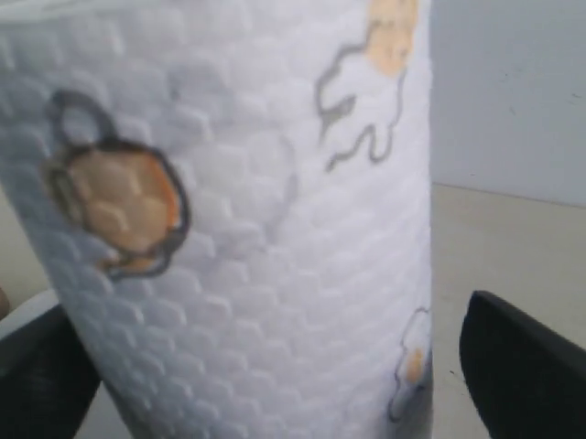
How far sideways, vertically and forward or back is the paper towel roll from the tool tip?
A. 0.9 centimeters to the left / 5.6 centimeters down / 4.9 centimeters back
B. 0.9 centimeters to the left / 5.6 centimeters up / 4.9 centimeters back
B
